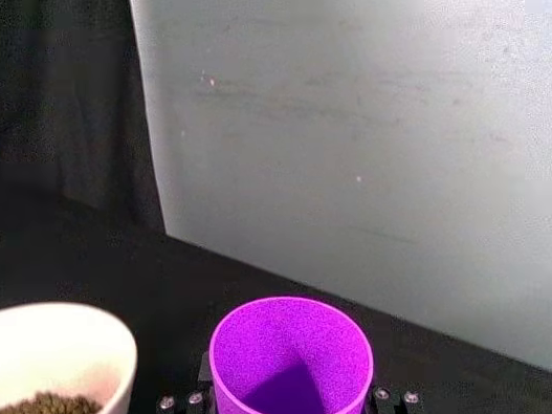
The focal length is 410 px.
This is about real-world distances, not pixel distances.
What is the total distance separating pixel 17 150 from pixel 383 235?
73.5 centimetres

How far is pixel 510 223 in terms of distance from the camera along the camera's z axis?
1.997ft

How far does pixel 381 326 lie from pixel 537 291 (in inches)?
14.36

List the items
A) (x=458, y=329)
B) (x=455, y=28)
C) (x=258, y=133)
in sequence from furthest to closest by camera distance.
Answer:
(x=258, y=133), (x=458, y=329), (x=455, y=28)

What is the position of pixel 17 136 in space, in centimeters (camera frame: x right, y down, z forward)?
(-52.1, -14.2, 80.3)

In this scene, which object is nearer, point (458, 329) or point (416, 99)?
point (416, 99)

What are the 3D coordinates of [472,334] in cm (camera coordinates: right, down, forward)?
(32.4, 21.1, 68.8)

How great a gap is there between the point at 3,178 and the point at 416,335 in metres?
0.818

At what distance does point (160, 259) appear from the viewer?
500mm

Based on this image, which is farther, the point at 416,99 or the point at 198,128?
the point at 198,128

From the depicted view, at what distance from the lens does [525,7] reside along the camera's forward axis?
0.531 m

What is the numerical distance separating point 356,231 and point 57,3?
71.5 cm

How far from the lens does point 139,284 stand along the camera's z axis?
1.476 ft

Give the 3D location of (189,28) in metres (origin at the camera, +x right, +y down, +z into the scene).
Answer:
(-0.173, -0.355, 0.816)

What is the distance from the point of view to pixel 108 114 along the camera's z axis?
85.5 centimetres

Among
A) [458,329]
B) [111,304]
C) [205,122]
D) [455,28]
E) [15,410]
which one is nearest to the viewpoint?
[15,410]

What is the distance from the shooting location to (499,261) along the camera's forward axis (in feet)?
2.077

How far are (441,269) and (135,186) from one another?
61.4cm

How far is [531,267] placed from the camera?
61.1 centimetres

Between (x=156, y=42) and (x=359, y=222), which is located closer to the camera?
(x=359, y=222)

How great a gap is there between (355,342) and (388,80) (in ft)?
1.867

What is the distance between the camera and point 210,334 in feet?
1.216

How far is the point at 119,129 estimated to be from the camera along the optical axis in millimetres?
856
